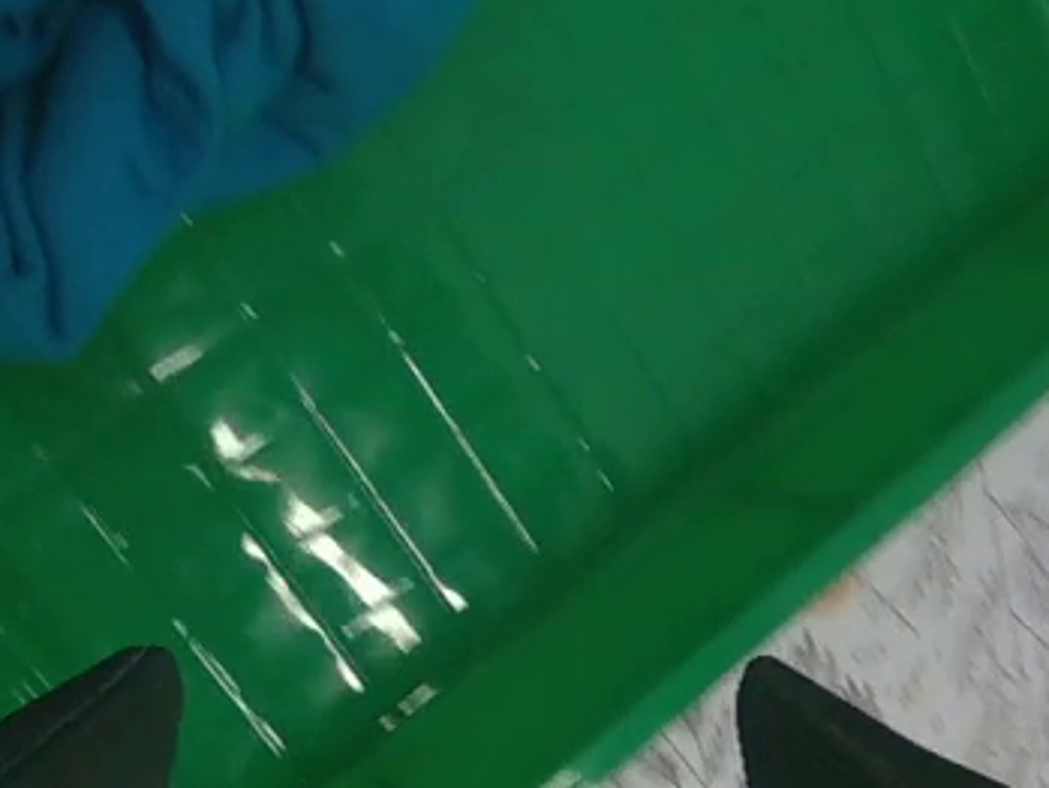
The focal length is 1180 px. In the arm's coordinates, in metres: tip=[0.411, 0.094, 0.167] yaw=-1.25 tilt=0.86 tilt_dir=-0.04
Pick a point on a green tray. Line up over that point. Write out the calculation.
Green tray: pixel (831, 115)
Where the gripper would land: (222, 562)
Gap right in the image ≈ 0.169 m
Gap up in the image ≈ 0.121 m
Image right, in the arm's axes = (cos(yaw), sin(yaw)) = (cos(-1.25), sin(-1.25)) = (0.315, -0.949)
Image up, in the arm's axes = (-sin(yaw), cos(yaw)) = (0.949, 0.315)
Move = gap right * image right + gap up * image up = 0.169 * (0.315, -0.949) + 0.121 * (0.949, 0.315) = (0.168, -0.122) m
Target = tip + move = (0.411, 0.094) + (0.168, -0.122) = (0.579, -0.028) m
Distance to move = sqrt(0.168^2 + (-0.122)^2) = 0.208 m
Lined up before the move (within 0.02 m)? 0.208 >= 0.02, so no
